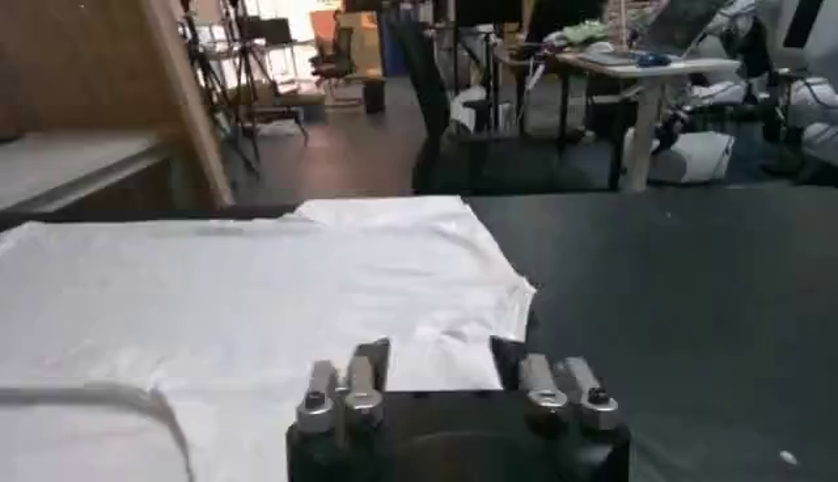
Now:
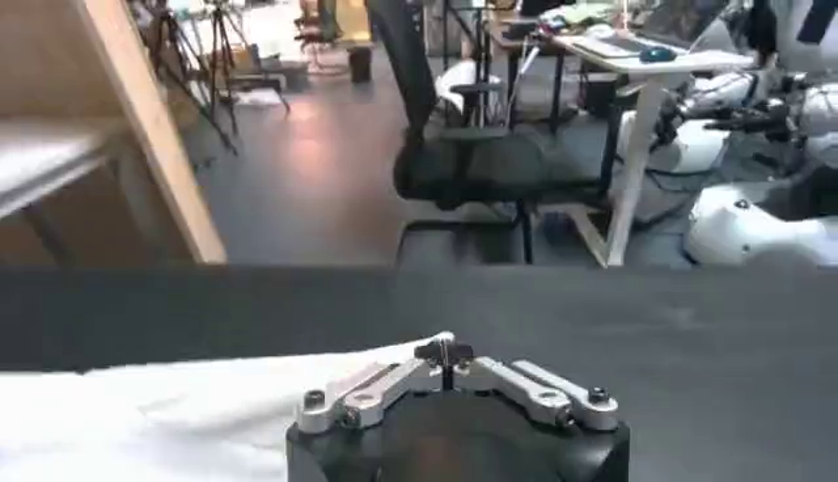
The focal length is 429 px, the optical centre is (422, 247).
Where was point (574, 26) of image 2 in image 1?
[576, 45]
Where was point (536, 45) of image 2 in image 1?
[541, 63]
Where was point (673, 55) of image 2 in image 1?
[668, 61]
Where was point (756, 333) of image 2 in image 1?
[727, 219]
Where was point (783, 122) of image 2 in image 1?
[773, 113]
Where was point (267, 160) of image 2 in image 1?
[289, 182]
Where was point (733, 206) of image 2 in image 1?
hidden
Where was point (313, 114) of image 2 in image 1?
[330, 141]
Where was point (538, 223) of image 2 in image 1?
hidden
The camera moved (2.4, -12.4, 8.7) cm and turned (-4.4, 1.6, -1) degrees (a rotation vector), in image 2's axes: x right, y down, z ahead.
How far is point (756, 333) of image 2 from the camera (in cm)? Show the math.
In image 1: (727, 219)
Lens distortion: small
Corrected for the turn = (727, 219) rotated by (4.4, -1.6, 1) degrees = (712, 192)
Shift in y = 192 - 333 = -141 px
Pixels from centre = 192 - 247 = -55 px
Depth = (focal length * move down - pixels from centre * move ahead) / shift = (429 * (-12.4) - (-55) * 8.7) / (-141) = (-5319.6 - (-478.5)) / (-141) = -4841.1 / (-141) = 34.3 cm
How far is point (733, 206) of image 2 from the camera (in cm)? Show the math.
In image 1: hidden, so can't triangulate
Depth ~ 155.1 cm
